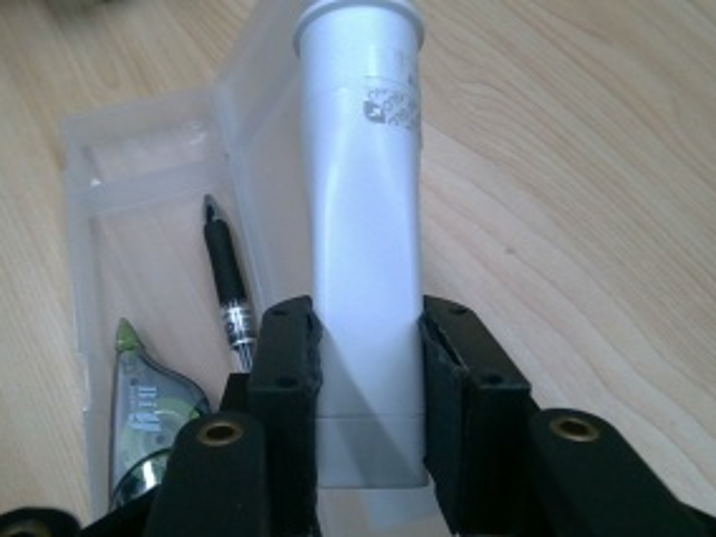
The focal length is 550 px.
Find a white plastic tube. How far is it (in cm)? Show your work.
Location: (359, 36)
Endpoints: (315, 243), (418, 243)
Apparent size = 418 - 315 = 103 px
Actual size: about 1.9 cm
Distance = focal length * actual size / apparent size = 550 * 1.9 / 103 = 10.1 cm
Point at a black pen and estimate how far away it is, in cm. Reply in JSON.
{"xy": [235, 308], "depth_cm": 22.0}
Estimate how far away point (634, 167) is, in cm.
25.2
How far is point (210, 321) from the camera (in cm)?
22.9
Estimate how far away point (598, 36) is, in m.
0.282
